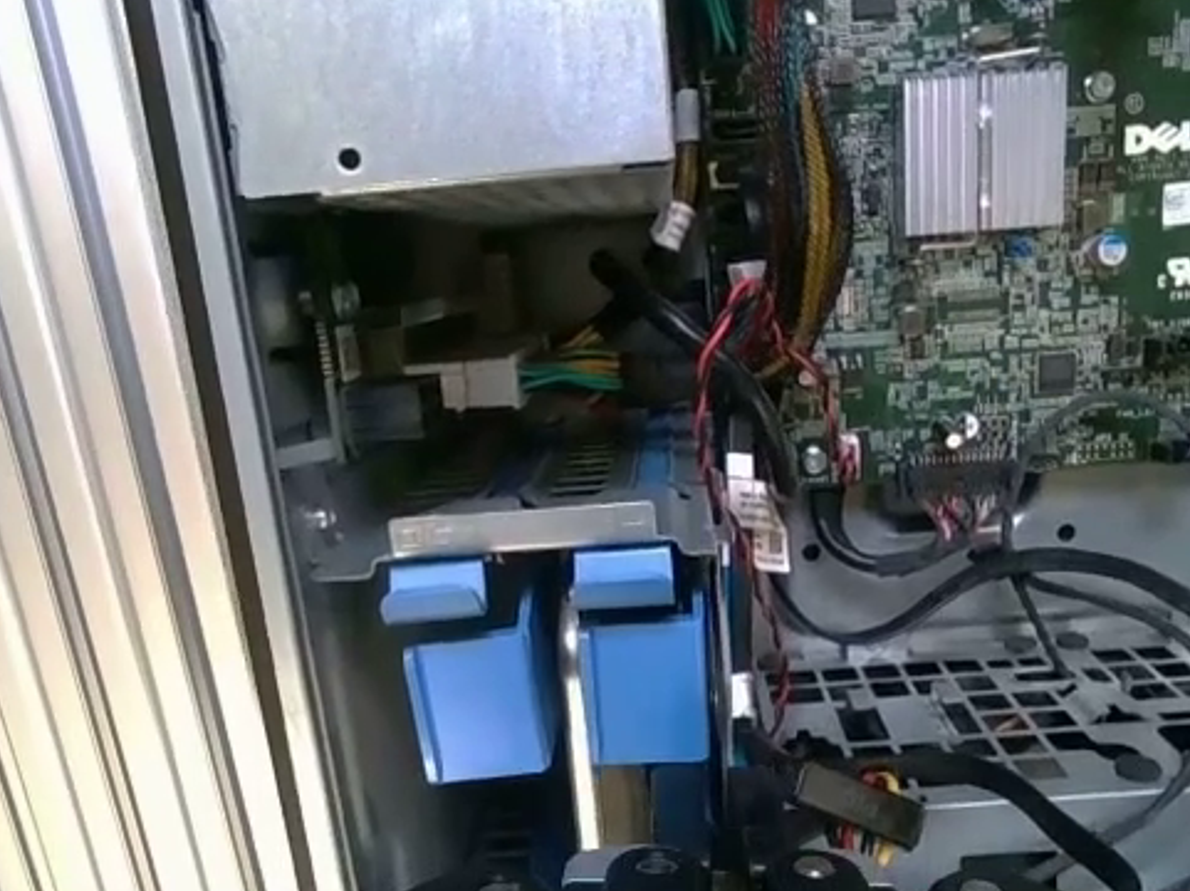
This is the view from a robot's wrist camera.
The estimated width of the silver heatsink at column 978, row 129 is 45 millimeters.
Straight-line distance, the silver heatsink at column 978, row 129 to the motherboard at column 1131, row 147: 46 millimeters.
